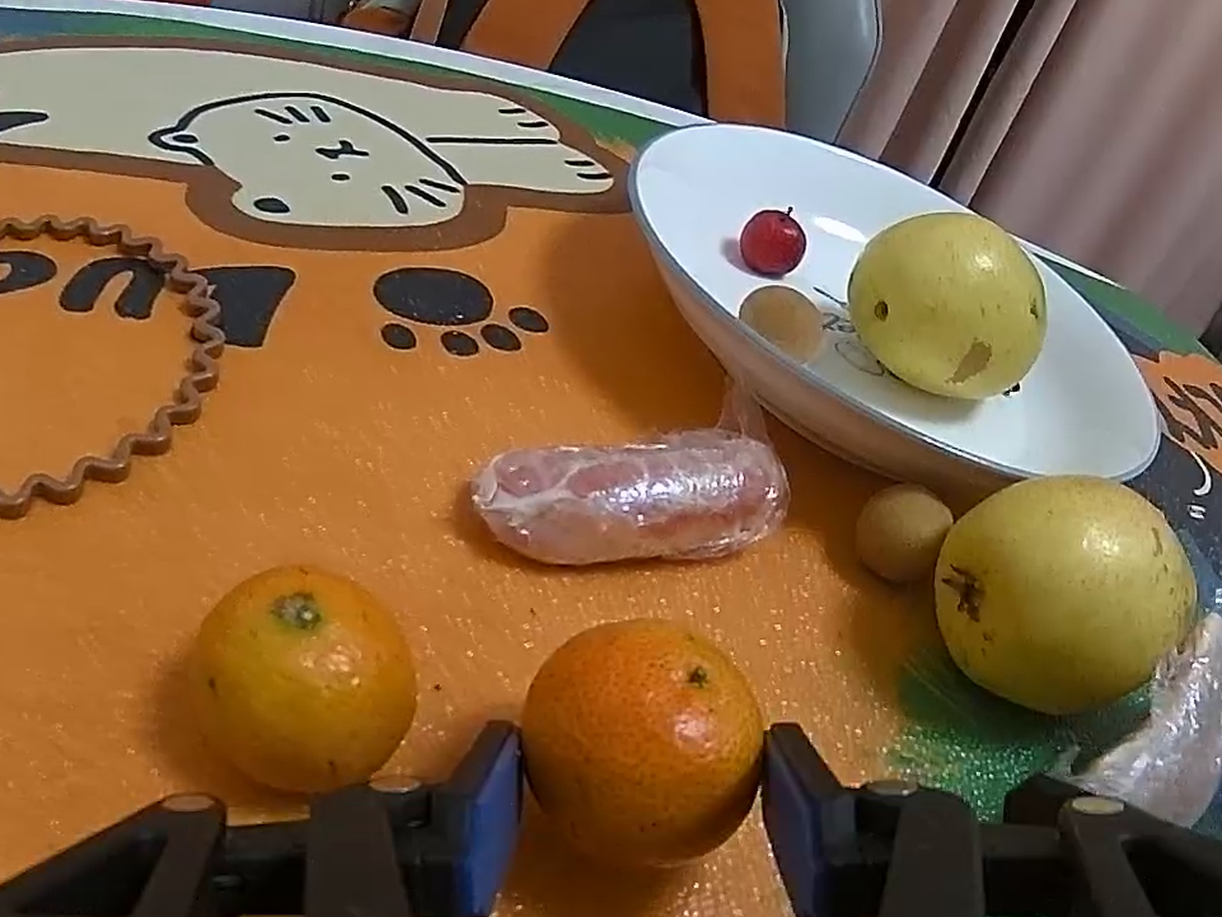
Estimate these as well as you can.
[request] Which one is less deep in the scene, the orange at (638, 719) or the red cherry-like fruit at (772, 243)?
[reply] Of the red cherry-like fruit at (772, 243) and the orange at (638, 719), the one nearer the lens is the orange.
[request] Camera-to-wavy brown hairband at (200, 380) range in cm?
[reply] By my estimate, the wavy brown hairband at (200, 380) is 21.7 cm from the camera.
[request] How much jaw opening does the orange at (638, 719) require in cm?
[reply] The estimated width of the orange at (638, 719) is 3.6 cm.
